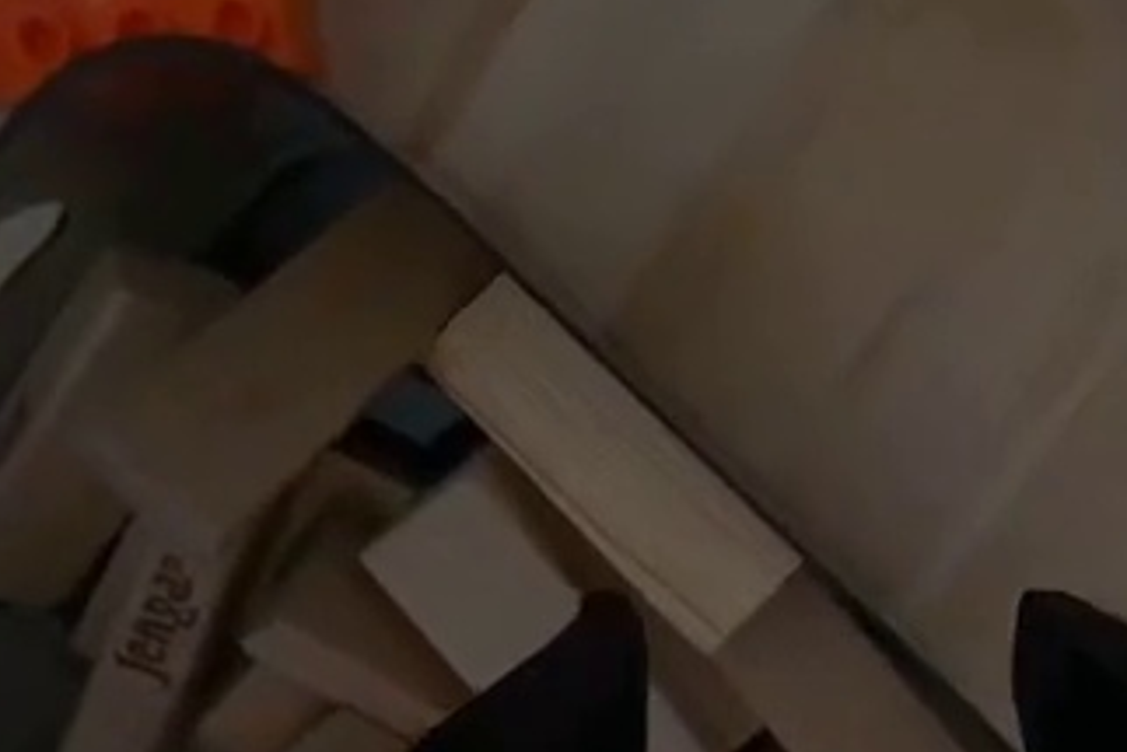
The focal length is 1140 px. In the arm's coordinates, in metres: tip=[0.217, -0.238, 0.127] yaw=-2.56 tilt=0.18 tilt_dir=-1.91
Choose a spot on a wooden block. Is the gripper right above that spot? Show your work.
Wooden block: at (600, 452)
Going straight down, the gripper lands at: (698, 385)
Offset right in the image ~ -0.022 m
Offset up in the image ~ 0.001 m
Image right, in the arm's axes = (cos(yaw), sin(yaw)) = (cos(-2.56), sin(-2.56)) = (-0.836, -0.549)
Image up, in the arm's axes = (-sin(yaw), cos(yaw)) = (0.549, -0.836)
Move = offset right * image right + offset up * image up = -0.022 * (-0.836, -0.549) + 0.001 * (0.549, -0.836) = (0.019, 0.011) m
New position = tip + move = (0.217, -0.238) + (0.019, 0.011) = (0.236, -0.227) m
Length of the move = sqrt(0.019**2 + 0.011**2) = 0.022 m
Lined up (within 0.02 m)? 0.022 >= 0.02, so no
